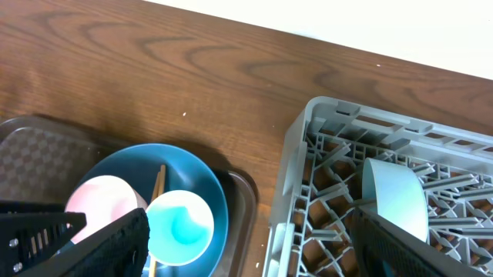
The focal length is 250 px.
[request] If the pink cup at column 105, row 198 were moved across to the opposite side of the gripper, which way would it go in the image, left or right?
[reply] right
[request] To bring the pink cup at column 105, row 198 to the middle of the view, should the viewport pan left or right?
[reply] left
